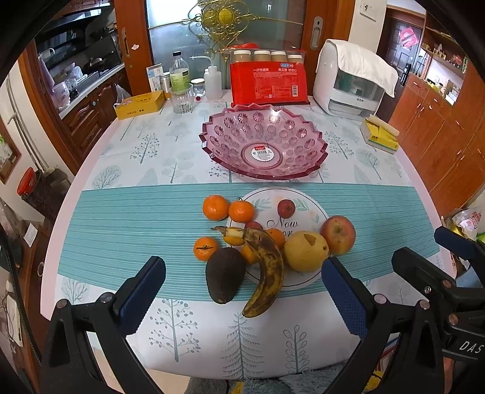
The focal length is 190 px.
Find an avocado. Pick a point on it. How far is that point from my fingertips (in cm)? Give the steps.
Where the fingertips would meet: at (241, 254), depth: about 13.1 cm
Avocado: at (226, 265), depth: about 24.2 cm
Ahead = object depth - fingertip depth = 24.2 - 13.1 = 11.1 cm
Right of the fingertips: about -2.0 cm
Down from the fingertips: about 4.7 cm
Straight-line distance = sqrt(ahead^2 + right^2 + down^2) = sqrt(11.1^2 + (-2.0)^2 + 4.7^2) = 12.2 cm
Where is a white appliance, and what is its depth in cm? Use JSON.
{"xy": [352, 80], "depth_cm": 44.4}
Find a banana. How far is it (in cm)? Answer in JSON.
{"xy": [261, 244], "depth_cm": 25.5}
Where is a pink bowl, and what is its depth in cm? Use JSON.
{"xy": [256, 141], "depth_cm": 46.1}
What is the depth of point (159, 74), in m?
0.564
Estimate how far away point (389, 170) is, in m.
0.443
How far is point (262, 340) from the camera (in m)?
0.227
